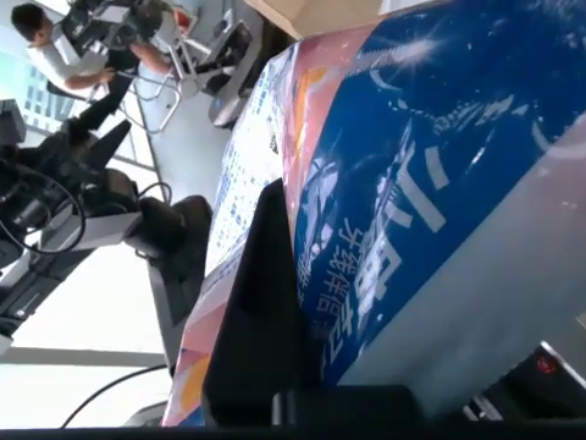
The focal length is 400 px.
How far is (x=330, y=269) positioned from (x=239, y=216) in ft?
0.24

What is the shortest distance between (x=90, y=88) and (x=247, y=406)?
3.24 m

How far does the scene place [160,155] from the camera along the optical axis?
9.998ft

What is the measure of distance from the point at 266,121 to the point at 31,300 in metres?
0.61

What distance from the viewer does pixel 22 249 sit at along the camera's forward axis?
0.52 m

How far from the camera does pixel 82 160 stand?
1.582 ft

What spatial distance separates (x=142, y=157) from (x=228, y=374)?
11.006 feet

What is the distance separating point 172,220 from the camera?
613mm

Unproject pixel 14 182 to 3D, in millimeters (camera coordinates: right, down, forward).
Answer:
(-354, -47, 481)

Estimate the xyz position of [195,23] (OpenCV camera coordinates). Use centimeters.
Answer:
(-74.1, -149.5, 297.8)

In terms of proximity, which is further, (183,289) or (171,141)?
(171,141)

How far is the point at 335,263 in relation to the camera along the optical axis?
0.07m

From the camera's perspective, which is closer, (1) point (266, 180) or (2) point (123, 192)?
(1) point (266, 180)

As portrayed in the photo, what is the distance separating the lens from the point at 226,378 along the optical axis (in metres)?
0.07

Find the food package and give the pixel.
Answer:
(452, 208)

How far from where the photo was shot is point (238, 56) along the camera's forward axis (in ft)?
6.86

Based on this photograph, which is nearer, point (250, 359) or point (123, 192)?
point (250, 359)

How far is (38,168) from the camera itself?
1.592 feet
